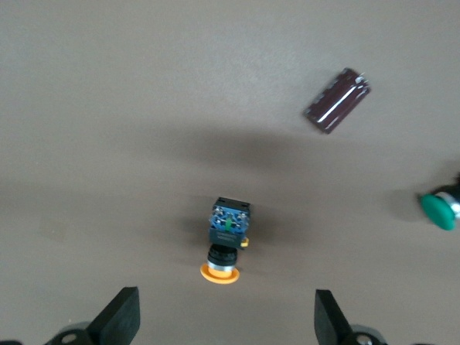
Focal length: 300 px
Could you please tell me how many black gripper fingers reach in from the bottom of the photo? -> There are two black gripper fingers.
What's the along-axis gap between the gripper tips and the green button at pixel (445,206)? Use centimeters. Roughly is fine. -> 10 cm
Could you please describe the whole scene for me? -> A plain greyish surface holds a dark, shiny cylindrical component and a push button with a yellow-orange rim and a blue and black body. A green-capped push button is partly cut off at the right edge. Two black gripper fingers are visible at the bottom.
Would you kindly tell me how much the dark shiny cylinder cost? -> I'm sorry, but I can't tell its price from the photo.
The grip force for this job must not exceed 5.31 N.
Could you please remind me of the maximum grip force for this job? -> 5.31 N
